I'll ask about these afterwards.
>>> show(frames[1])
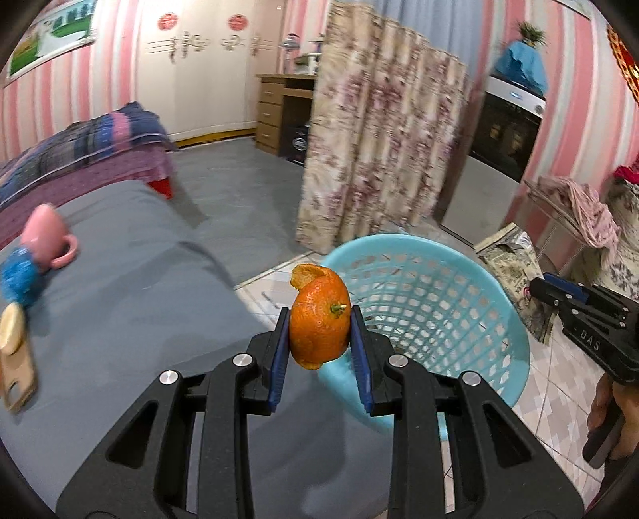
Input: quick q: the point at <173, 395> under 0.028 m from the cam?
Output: No.
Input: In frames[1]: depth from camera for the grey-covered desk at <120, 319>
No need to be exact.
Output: 0.16 m.
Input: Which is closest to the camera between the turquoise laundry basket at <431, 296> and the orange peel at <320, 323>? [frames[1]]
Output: The orange peel.
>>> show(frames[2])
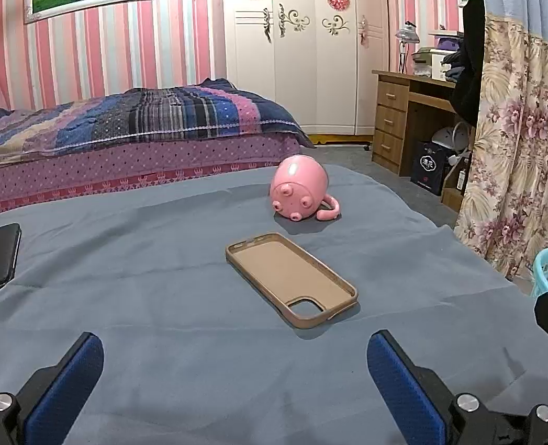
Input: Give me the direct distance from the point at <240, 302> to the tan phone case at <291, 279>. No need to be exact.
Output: 0.06 m.
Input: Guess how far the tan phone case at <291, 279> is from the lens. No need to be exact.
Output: 0.32 m.
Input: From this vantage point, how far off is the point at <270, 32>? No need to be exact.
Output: 2.35 m.
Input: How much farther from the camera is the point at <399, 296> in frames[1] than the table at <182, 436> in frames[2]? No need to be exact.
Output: 0.18 m.
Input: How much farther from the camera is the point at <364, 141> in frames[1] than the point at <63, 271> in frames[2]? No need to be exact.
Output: 0.46 m.
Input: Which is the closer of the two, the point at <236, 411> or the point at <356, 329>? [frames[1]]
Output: The point at <236, 411>.
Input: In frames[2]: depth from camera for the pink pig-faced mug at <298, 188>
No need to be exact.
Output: 0.42 m.
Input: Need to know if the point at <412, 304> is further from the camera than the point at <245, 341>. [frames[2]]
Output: Yes.
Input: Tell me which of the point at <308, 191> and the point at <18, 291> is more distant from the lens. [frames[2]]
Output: The point at <308, 191>.
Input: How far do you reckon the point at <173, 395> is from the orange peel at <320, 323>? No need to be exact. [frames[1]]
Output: 0.06 m.
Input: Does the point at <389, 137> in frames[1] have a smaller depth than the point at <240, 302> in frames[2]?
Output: No.
